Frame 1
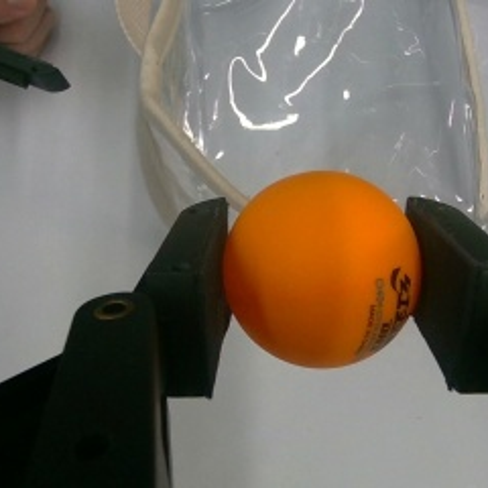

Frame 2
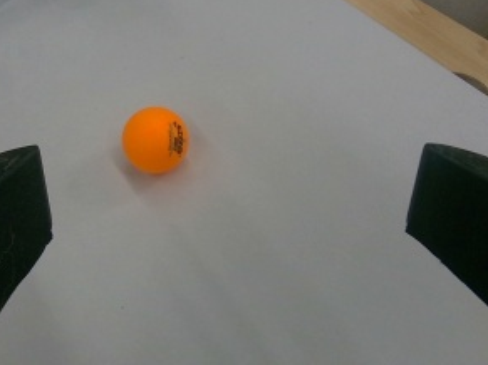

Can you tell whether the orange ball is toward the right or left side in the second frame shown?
left
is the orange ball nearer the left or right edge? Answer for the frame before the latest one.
right
